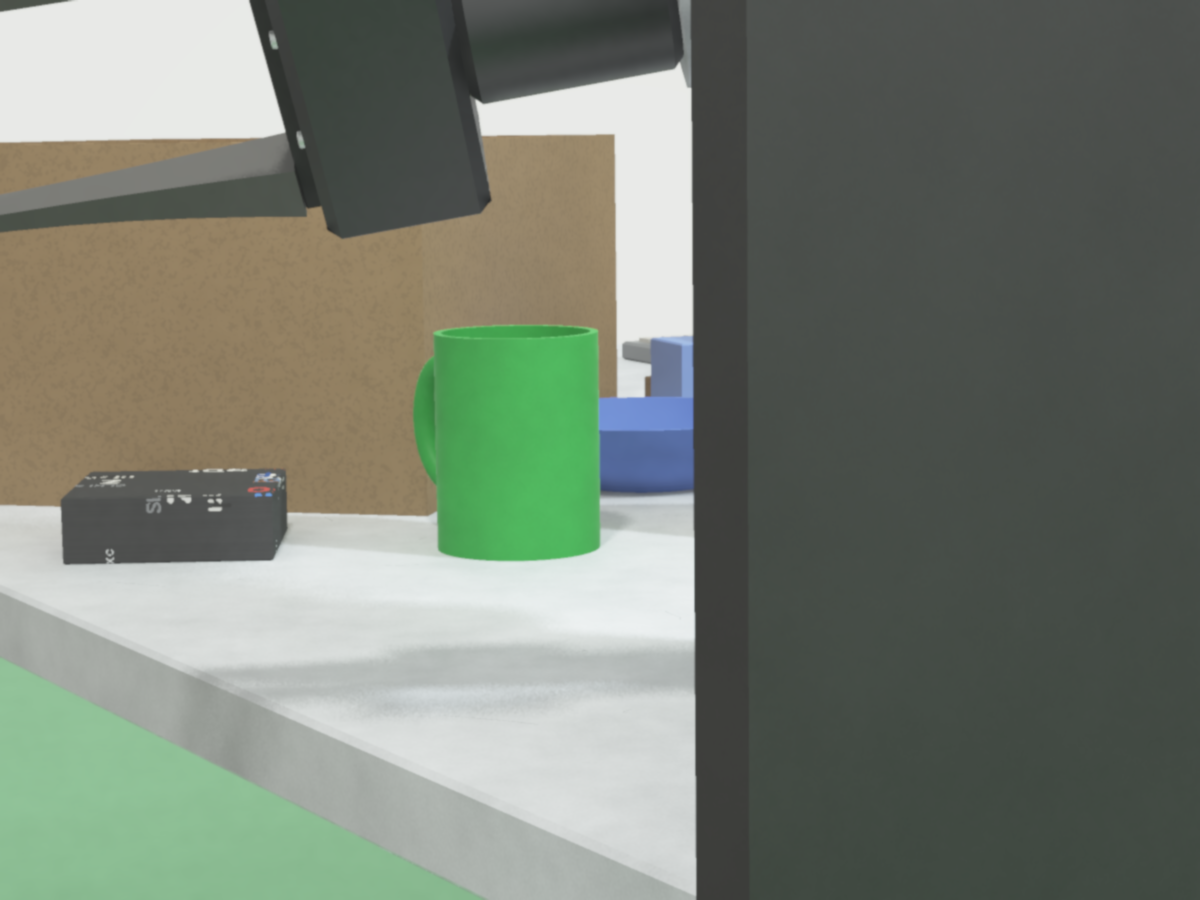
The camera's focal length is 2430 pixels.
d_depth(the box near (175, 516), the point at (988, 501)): 43.5 cm
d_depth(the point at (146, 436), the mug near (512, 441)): 14.9 cm
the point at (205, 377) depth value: 112.5 cm
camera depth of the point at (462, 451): 99.5 cm
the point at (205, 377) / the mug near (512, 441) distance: 20.4 cm
